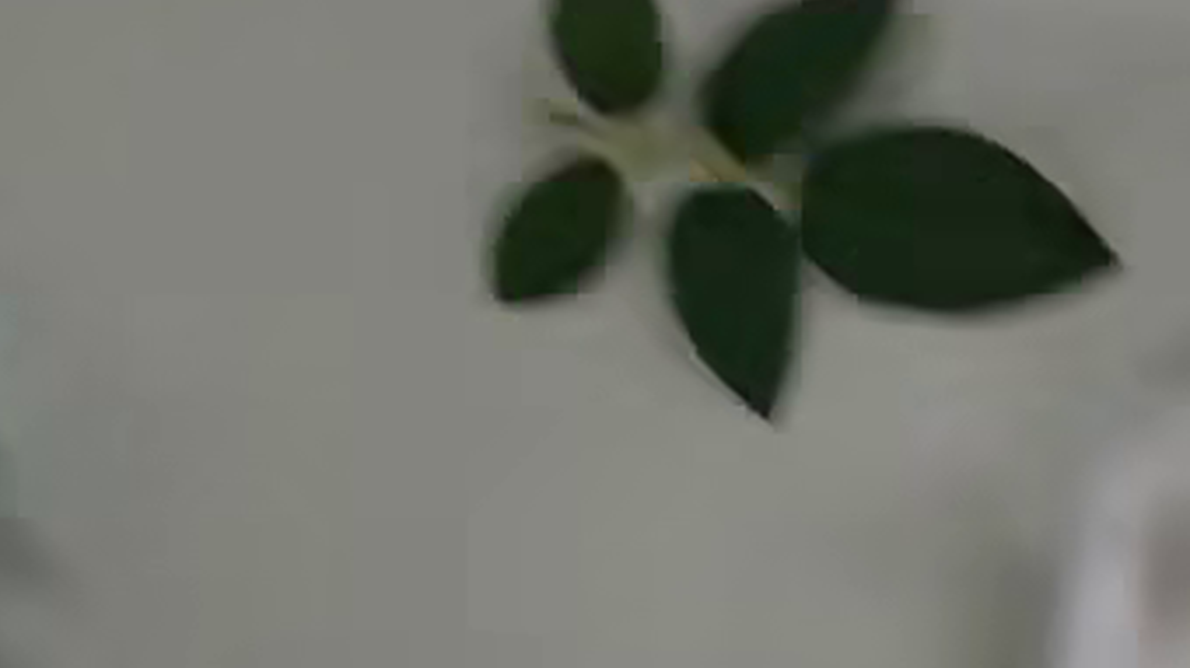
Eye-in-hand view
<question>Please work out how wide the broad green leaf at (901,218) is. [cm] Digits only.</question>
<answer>4.1</answer>
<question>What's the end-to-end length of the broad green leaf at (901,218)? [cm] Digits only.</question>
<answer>6.5</answer>
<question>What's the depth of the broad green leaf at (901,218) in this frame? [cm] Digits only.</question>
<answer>31.9</answer>
